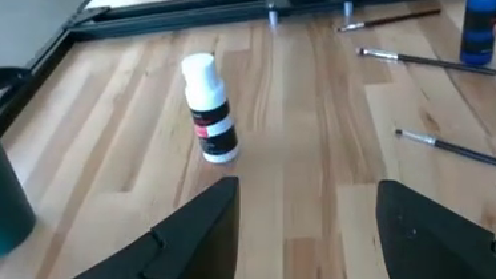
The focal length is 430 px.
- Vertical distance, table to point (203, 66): 9.8 cm.
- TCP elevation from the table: 17.9 cm.
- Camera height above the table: 26.3 cm.
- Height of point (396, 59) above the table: 0.0 cm.
